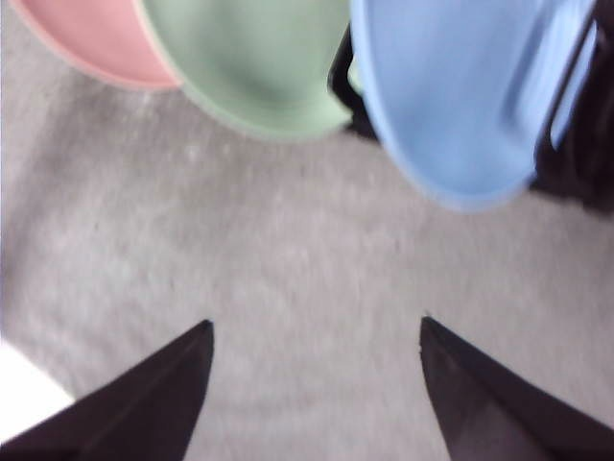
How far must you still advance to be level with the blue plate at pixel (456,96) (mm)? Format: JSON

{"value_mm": 157}

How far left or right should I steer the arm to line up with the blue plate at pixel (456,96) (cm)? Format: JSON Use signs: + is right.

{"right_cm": 8.1}

